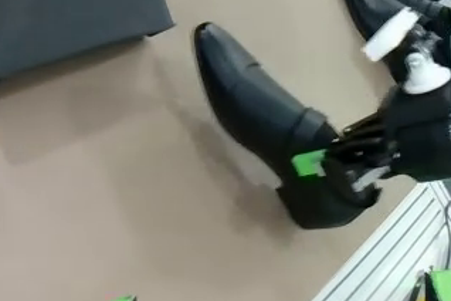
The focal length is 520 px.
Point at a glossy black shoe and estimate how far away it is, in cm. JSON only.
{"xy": [264, 118], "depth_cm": 52.9}
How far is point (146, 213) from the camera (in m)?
0.516
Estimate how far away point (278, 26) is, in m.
0.748
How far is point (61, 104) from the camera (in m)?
0.494
